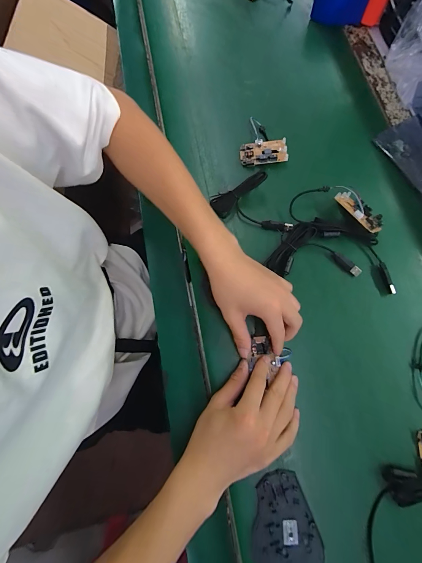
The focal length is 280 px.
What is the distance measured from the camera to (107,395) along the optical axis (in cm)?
49.9

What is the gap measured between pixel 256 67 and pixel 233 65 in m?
0.05

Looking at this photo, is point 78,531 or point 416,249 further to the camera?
point 78,531

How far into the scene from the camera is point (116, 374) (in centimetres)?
50.1

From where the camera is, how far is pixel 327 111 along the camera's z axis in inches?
18.87

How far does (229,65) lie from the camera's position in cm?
52.8

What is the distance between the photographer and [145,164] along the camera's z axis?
329 millimetres

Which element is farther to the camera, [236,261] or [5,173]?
[236,261]

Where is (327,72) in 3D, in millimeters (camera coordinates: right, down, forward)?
(237, -426, 497)

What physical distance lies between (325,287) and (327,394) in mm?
147

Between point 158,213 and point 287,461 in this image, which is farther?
point 158,213

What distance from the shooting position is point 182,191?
327 mm

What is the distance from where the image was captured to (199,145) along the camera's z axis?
0.47 metres

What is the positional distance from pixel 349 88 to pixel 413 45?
136 mm

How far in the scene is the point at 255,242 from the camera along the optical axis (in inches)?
17.33

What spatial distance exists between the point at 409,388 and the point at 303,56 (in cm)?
63.4

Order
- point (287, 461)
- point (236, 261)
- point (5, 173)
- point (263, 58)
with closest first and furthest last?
point (5, 173) < point (236, 261) < point (287, 461) < point (263, 58)

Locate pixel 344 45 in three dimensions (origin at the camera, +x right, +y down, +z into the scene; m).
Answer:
(0.280, -0.498, 0.505)

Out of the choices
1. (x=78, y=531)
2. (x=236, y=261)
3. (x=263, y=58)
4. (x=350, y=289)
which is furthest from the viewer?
(x=78, y=531)

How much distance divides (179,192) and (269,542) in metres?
0.42

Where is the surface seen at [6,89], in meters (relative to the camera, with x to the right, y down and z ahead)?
(-0.164, -0.156, 0.222)

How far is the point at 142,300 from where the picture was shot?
56.3cm

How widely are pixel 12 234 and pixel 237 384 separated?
28.3cm
